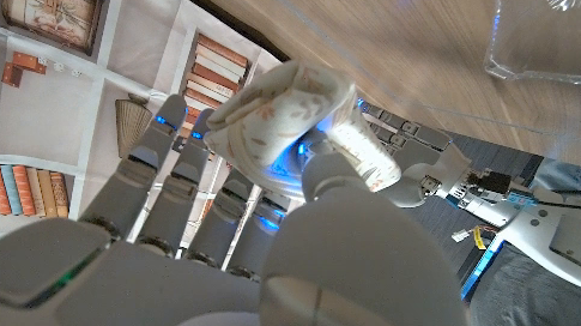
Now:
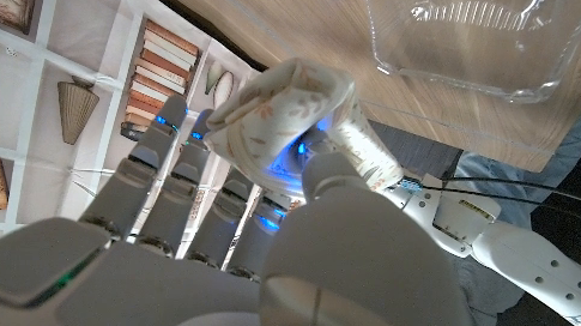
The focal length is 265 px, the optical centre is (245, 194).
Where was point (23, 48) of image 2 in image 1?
[86, 69]
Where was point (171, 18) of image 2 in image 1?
[222, 31]
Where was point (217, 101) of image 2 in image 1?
hidden
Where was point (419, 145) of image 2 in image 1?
[482, 152]
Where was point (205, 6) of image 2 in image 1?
[258, 16]
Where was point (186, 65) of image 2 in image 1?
[235, 77]
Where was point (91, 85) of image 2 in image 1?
[145, 102]
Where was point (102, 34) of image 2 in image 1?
[157, 51]
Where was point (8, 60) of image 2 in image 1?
[73, 81]
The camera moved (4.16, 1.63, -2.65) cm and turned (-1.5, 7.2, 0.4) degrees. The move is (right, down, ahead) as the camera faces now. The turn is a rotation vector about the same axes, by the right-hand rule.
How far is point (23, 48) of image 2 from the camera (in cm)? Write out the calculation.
In image 1: (86, 69)
Lens distortion: small, but non-square pixels can throw off triangulation
Estimated depth ≈ 49.7 cm
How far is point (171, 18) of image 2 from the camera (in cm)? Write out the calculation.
In image 1: (222, 31)
Lens distortion: small, but non-square pixels can throw off triangulation
Estimated depth ≈ 61.0 cm
